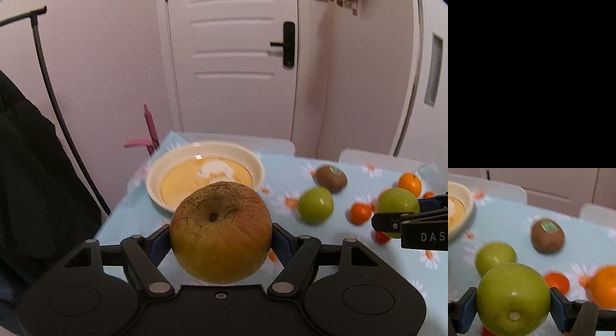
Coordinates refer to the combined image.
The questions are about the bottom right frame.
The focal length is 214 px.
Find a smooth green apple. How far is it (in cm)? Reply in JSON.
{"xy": [513, 300], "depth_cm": 11.3}
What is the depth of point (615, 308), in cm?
22.8
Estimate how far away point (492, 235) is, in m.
0.36
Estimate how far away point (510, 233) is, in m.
0.36
